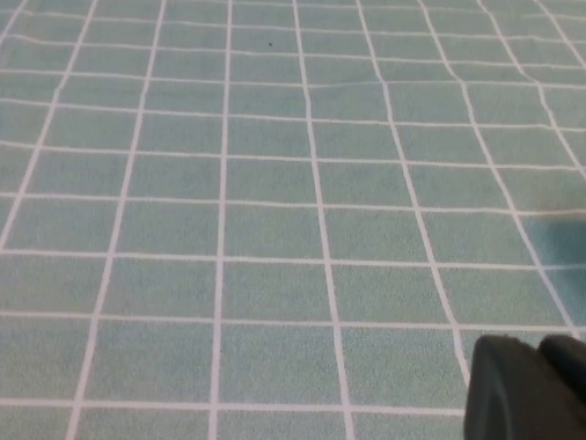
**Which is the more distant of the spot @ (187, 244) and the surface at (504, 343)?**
The spot @ (187, 244)

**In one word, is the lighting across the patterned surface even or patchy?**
Even

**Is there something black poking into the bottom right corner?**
Yes, there is.

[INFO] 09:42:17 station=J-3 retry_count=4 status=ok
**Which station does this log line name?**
Station J-3

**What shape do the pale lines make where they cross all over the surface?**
They form a grid of four-sided, roughly square cells.

